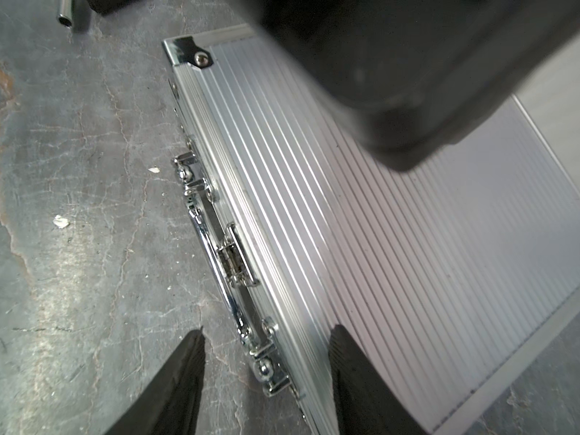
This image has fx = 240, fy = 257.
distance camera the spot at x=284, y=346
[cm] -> ~9.9cm.
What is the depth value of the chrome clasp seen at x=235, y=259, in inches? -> ~4.5in.
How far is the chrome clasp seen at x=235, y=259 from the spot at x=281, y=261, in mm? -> ~26mm.
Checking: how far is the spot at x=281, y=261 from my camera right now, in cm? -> ~10.3cm.
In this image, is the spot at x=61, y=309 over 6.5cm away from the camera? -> Yep.
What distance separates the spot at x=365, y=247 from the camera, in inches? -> ~4.7in.
